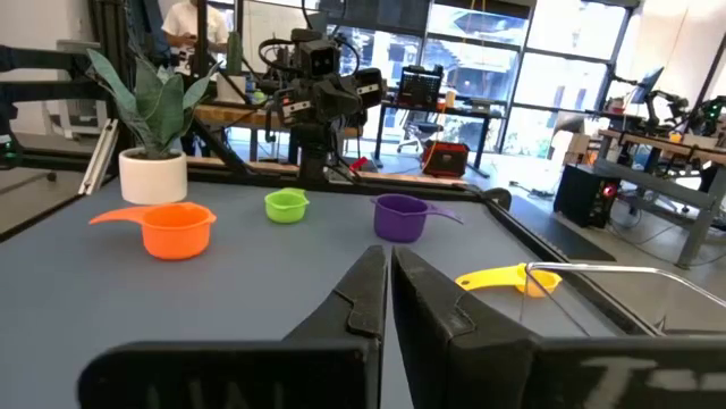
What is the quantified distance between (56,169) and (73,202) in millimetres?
159

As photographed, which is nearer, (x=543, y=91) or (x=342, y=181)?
(x=342, y=181)

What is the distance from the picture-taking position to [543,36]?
436.7 centimetres

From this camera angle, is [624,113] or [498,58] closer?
[624,113]

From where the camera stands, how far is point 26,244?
0.417 meters

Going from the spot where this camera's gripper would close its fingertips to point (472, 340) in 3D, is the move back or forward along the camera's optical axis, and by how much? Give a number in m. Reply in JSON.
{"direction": "back", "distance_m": 0.052}

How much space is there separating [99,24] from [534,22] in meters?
4.837

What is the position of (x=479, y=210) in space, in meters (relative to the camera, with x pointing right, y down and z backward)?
(0.241, 0.015, -0.745)

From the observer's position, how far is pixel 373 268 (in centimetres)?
8.8

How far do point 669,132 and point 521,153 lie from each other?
177.0cm

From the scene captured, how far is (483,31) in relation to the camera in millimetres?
4273

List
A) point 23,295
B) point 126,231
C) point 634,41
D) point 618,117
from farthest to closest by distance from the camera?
1. point 634,41
2. point 618,117
3. point 126,231
4. point 23,295

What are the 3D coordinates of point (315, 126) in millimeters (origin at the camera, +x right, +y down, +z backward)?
(-82, -144, -700)

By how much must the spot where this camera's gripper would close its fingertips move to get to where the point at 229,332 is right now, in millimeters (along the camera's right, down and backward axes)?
(-126, 97, -221)

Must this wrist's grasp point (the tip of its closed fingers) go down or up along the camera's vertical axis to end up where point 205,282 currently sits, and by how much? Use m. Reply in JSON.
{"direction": "down", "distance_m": 0.065}

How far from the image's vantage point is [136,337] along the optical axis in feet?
1.015

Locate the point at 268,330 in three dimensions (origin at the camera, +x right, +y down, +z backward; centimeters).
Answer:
(-8.3, 11.6, -33.9)

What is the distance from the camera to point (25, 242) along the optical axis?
1.376 ft

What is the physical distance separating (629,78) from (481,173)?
1809 mm

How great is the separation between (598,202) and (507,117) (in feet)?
5.788

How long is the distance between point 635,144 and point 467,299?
4.388 metres

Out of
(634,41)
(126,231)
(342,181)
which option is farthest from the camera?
(634,41)

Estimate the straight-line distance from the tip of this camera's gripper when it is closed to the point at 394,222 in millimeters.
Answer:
446

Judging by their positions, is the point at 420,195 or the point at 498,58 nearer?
the point at 420,195

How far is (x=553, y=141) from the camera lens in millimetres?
4590

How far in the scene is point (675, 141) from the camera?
2.918 meters

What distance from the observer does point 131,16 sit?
613 millimetres
